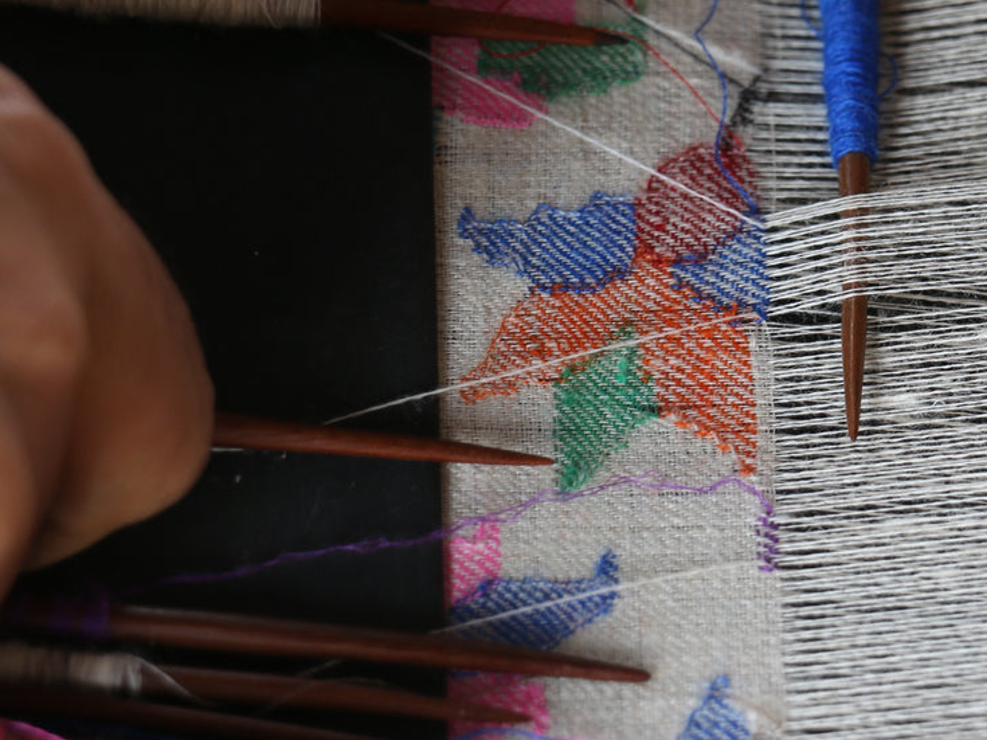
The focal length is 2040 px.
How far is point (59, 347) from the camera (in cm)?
20.8
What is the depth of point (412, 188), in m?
0.28
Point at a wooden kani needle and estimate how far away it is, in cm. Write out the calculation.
Location: (304, 641)
Edges: (2, 617), (647, 677)
Size in pixels = √((647 - 2)² + (677 - 617)²) = 648 px
Physical size ≈ 7.8 cm
Distance from the camera = focal length × physical size / size in pixels = 2040 × 7.8 / 648 = 24.6 cm
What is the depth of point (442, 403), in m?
0.27
